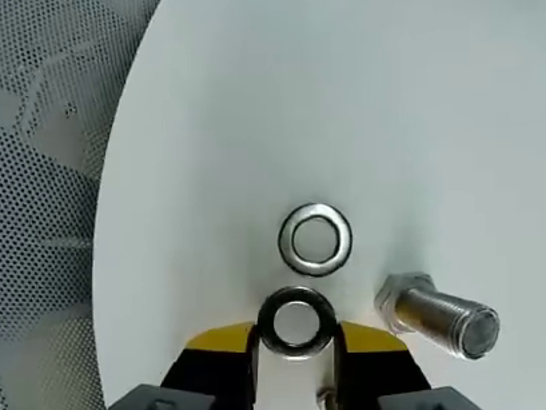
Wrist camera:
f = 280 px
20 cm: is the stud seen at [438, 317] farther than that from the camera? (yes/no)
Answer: no
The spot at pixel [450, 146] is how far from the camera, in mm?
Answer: 142 mm
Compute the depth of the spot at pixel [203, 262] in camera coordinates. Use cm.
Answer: 14.2 cm
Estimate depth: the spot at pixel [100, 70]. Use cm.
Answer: 16.6 cm
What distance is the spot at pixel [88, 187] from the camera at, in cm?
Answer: 17.8 cm
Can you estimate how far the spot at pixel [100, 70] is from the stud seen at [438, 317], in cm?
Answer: 25.0 cm
